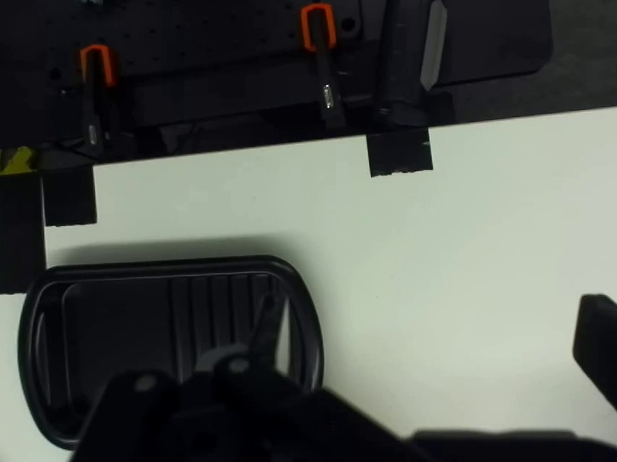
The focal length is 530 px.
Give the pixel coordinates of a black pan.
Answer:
[170,268]

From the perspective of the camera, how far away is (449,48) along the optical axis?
0.480 metres

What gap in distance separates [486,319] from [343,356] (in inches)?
4.83

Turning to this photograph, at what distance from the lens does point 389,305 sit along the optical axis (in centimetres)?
44.4

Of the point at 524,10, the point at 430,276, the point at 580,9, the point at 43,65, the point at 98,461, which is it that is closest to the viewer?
the point at 98,461

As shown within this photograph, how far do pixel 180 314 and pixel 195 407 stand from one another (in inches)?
14.56

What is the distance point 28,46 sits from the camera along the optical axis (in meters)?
0.547

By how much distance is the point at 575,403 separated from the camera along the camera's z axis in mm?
420

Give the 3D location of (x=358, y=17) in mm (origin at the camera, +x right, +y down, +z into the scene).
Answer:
(46, -193, 487)

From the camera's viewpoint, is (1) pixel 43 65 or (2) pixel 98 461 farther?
(1) pixel 43 65

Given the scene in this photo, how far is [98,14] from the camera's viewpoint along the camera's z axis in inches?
20.72

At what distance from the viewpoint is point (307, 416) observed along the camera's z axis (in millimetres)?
92

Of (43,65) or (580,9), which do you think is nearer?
(43,65)

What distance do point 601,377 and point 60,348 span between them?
46.2 centimetres

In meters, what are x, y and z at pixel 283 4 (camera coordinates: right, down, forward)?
(-0.022, -0.208, 0.497)

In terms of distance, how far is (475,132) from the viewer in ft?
1.429

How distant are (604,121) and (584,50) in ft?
3.314

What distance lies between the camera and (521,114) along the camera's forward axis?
1.292m
